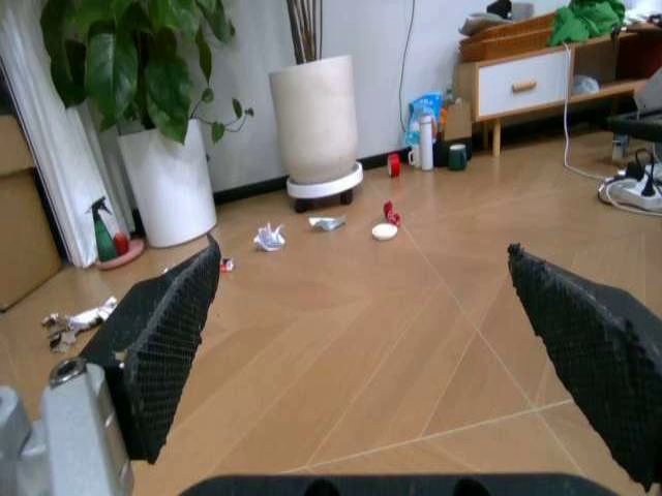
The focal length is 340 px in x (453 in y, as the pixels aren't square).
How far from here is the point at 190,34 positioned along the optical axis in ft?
4.122

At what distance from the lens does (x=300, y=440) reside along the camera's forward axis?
599 millimetres

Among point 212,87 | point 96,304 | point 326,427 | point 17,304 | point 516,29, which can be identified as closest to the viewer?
point 326,427

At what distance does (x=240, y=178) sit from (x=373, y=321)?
1.428m

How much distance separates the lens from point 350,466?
0.543 meters

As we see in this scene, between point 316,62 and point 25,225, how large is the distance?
134.9 centimetres

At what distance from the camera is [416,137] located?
1853 millimetres

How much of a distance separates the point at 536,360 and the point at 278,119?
4.190 ft

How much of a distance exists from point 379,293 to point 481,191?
75.2 cm

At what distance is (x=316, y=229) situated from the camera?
4.637ft

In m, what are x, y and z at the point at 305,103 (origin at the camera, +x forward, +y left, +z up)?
(1.438, 0.101, 0.476)

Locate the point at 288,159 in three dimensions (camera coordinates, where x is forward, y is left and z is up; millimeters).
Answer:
(1583, 194, 325)

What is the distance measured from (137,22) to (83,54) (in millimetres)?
315

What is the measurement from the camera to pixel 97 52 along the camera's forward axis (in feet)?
3.975

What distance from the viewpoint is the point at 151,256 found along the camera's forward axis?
150.8 cm

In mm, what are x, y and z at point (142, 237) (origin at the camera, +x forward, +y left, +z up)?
(1801, 1018, 56)

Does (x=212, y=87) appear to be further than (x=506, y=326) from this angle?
Yes

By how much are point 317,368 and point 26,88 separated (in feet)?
4.947

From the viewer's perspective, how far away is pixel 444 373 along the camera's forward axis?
662 millimetres

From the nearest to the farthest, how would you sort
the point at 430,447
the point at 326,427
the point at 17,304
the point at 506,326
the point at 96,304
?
the point at 430,447 → the point at 326,427 → the point at 506,326 → the point at 96,304 → the point at 17,304

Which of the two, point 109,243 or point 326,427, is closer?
point 326,427

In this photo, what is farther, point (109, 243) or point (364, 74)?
point (364, 74)

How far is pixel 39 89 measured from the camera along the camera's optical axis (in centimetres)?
134.0
